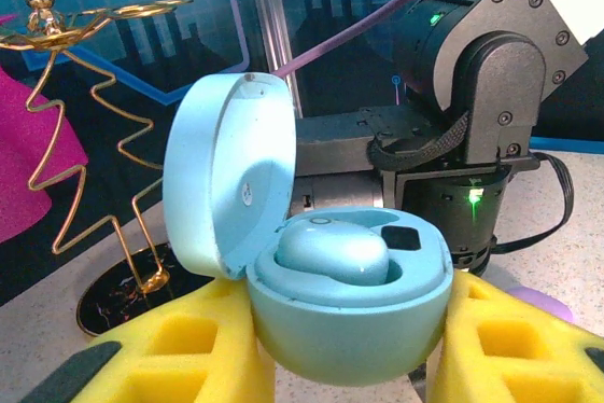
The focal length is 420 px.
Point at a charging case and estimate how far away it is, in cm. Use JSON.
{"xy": [348, 282], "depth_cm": 7.5}
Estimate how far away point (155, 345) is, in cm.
6.6
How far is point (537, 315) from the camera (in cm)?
7.3
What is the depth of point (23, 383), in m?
0.39
